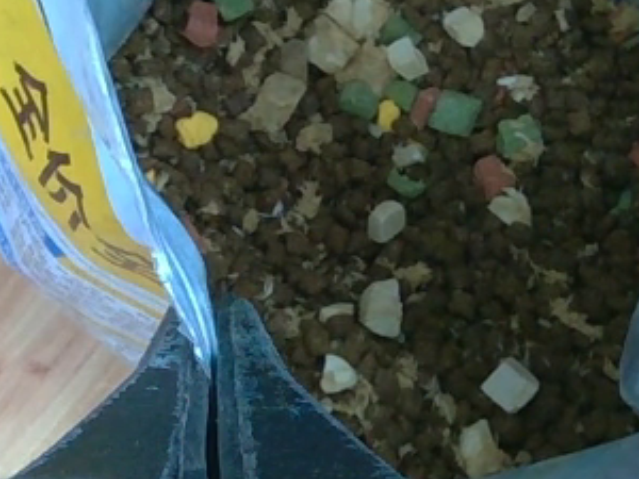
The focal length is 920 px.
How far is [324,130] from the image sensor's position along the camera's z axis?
1.058 ft

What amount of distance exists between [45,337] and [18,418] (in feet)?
0.121

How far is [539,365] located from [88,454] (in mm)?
248

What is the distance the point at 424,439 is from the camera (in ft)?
1.016

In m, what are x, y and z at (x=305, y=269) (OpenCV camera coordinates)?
(-0.006, 0.010, 0.317)

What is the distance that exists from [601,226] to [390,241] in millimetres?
70

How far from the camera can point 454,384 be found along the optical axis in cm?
31.3

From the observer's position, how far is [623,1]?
0.314 m

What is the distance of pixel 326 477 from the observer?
0.082 meters

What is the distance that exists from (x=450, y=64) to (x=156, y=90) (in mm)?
102

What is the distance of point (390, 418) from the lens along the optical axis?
1.014 ft

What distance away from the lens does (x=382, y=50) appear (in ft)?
1.054

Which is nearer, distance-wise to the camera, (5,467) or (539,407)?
(539,407)

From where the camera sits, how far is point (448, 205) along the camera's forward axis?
1.062 ft

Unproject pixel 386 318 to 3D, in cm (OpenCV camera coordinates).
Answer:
(2.1, 2.6, 31.5)

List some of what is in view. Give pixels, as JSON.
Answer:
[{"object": "bag", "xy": [28, 113]}]

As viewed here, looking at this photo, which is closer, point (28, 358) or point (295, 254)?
point (295, 254)
